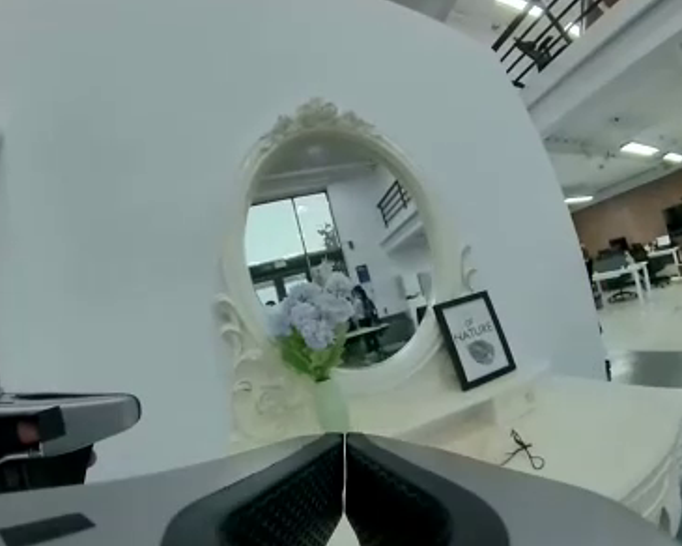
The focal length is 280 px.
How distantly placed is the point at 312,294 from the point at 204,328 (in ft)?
0.996

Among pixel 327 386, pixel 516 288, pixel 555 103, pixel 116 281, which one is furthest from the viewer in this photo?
pixel 555 103

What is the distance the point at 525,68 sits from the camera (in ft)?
8.355

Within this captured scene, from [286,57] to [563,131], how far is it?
3.635 metres

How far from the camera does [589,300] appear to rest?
2.784 feet

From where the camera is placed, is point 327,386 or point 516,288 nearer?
point 327,386

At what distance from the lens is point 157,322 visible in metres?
0.562

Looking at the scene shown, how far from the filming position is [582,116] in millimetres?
2312

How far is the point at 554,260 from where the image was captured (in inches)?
32.00

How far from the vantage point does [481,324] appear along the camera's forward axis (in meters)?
0.615

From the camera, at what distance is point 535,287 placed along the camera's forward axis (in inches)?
29.81

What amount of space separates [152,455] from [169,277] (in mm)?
407

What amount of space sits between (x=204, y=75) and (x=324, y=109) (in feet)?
1.221

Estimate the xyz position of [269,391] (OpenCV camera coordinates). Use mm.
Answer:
(-145, 238, 535)

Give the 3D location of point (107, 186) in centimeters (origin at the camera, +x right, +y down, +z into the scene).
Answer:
(-57.8, -22.4, 58.6)

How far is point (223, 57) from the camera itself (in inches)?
27.47

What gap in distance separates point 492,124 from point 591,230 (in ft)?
18.708

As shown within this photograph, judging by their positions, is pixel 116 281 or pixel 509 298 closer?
pixel 116 281

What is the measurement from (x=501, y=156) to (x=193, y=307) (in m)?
1.010

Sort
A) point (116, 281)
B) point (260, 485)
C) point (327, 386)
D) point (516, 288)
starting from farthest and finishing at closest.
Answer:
1. point (516, 288)
2. point (116, 281)
3. point (327, 386)
4. point (260, 485)

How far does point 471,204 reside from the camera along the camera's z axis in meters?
0.747

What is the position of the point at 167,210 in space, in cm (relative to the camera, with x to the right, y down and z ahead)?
(-40.2, -14.9, 60.2)

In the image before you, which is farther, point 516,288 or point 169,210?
point 516,288
